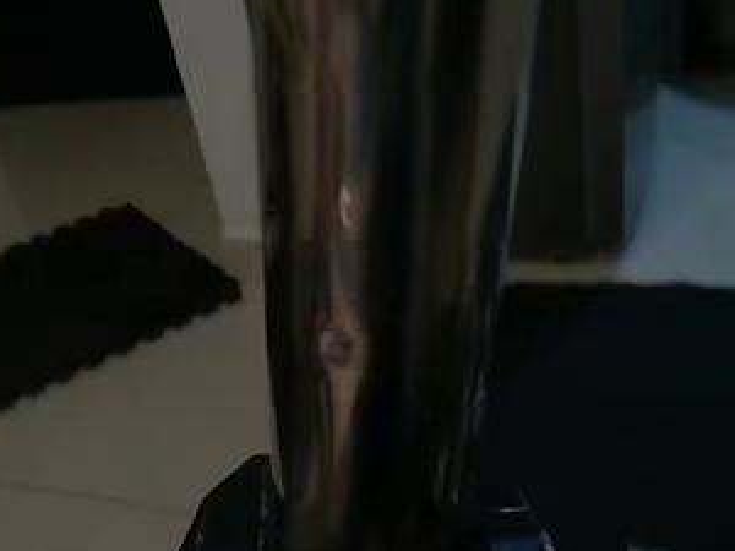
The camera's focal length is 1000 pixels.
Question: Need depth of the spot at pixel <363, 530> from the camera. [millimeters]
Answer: 75 millimeters

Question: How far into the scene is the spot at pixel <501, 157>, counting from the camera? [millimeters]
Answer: 65 millimeters

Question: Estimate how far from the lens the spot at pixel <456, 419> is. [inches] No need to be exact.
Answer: 3 inches

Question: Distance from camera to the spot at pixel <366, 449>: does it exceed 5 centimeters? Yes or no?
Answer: yes

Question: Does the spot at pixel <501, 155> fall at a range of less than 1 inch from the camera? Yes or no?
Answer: no

